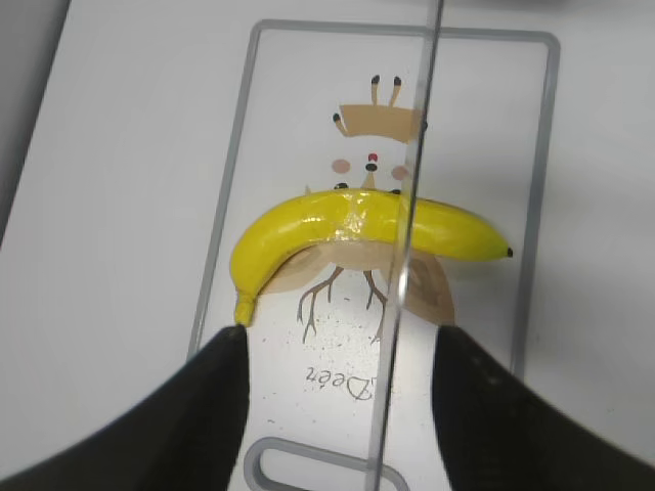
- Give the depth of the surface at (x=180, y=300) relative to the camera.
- ~37.3 centimetres
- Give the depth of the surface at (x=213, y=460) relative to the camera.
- ~9.2 centimetres
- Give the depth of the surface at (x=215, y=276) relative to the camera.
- ~36.4 centimetres
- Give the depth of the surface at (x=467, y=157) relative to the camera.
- ~34.2 centimetres
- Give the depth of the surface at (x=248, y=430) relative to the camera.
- ~34.5 centimetres
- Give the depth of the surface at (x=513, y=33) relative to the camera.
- ~34.8 centimetres
